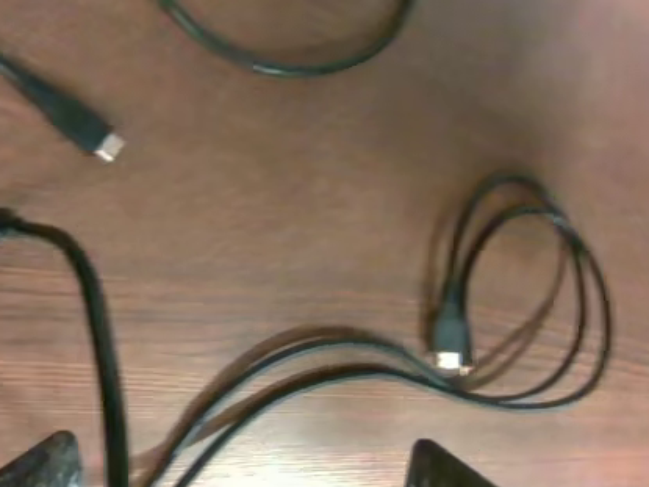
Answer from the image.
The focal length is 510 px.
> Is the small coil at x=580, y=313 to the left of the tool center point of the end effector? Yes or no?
No
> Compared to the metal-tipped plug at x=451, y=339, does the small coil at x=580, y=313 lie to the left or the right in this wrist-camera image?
Right
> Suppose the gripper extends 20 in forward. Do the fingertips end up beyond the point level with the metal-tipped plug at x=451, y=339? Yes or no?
Yes
